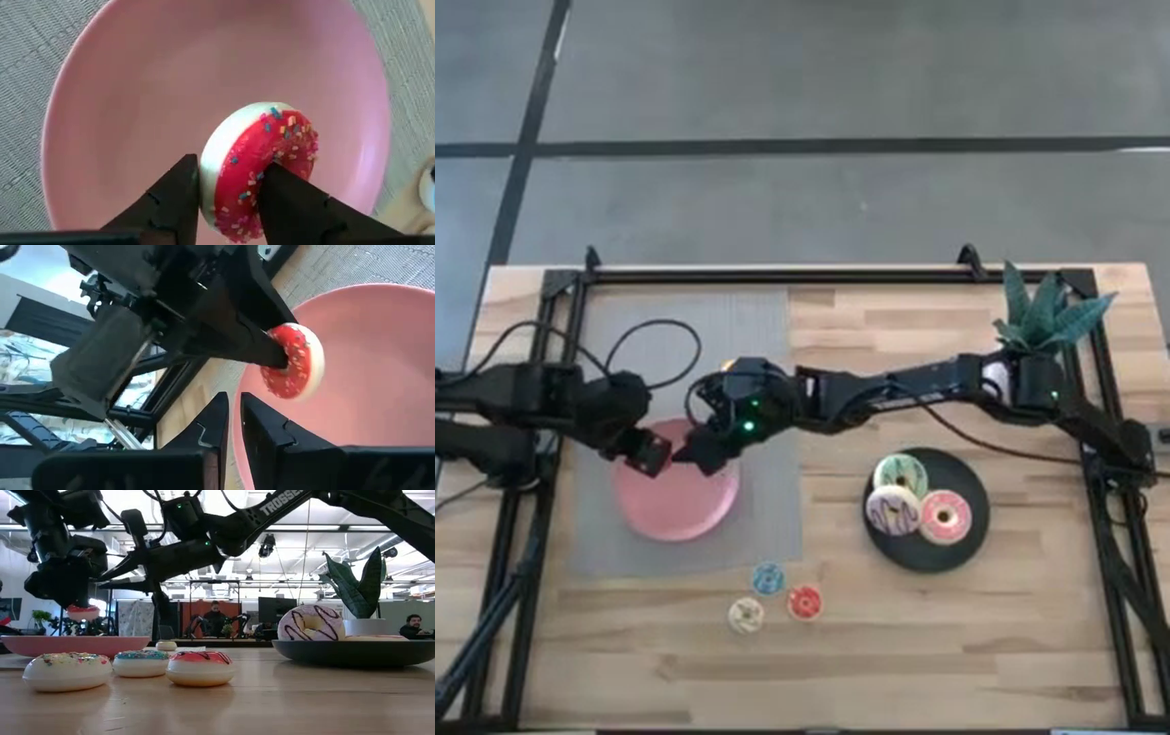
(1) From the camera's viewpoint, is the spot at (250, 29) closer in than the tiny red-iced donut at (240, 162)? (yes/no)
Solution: No
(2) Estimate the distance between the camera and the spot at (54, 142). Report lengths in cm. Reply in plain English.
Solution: From the viewpoint of this photo, the spot at (54, 142) is 14.4 cm away.
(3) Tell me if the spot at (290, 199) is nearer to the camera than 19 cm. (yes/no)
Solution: Yes
